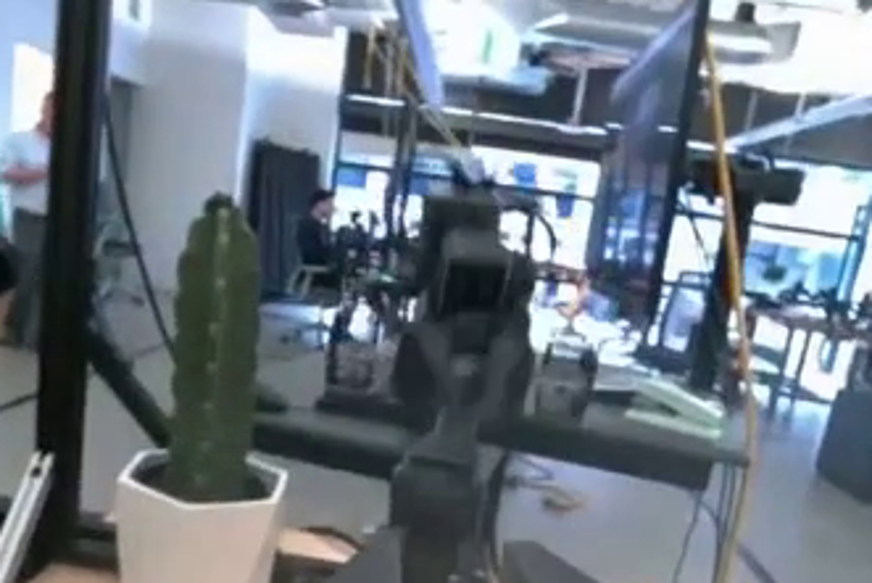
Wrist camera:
From which side should air be blown at the white pot at (196, 547) to move it toward the photo's middle, right or left?
Answer:
Left.
Should the operator aim the camera further right or left to push the cactus out of the frame sooner?
Answer:
Right.
Say the white pot at (196, 547) is blown rightward. Does it drift toward the middle or the edge of the image?
Answer:
The middle.
